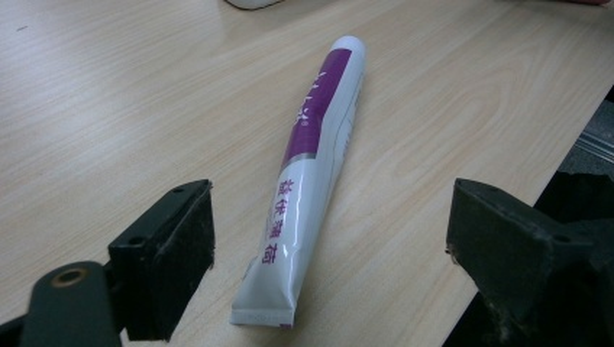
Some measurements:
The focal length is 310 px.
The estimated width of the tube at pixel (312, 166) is 2.7 cm.
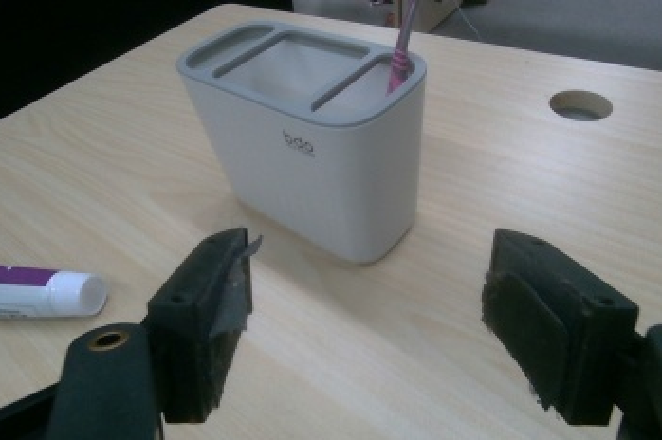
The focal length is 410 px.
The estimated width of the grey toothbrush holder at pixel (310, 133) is 14.0 cm.
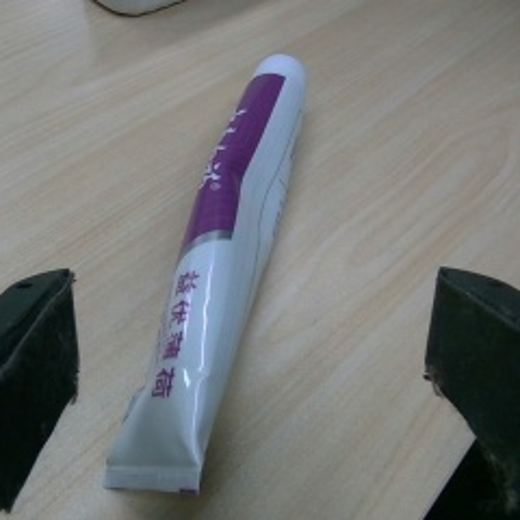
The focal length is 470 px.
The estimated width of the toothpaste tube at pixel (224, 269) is 2.7 cm.
